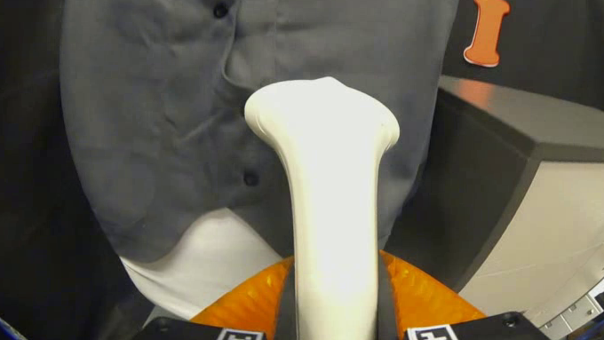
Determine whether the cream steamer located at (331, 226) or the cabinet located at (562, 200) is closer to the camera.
the cream steamer
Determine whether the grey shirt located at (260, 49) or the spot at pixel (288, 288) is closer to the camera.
the spot at pixel (288, 288)
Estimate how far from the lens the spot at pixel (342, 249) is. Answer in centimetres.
roughly 11.5 centimetres
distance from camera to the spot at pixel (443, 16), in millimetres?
roughly 208 millimetres
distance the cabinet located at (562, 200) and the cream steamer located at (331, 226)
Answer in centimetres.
roughly 21.3 centimetres
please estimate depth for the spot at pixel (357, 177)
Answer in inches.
roughly 5.2 inches
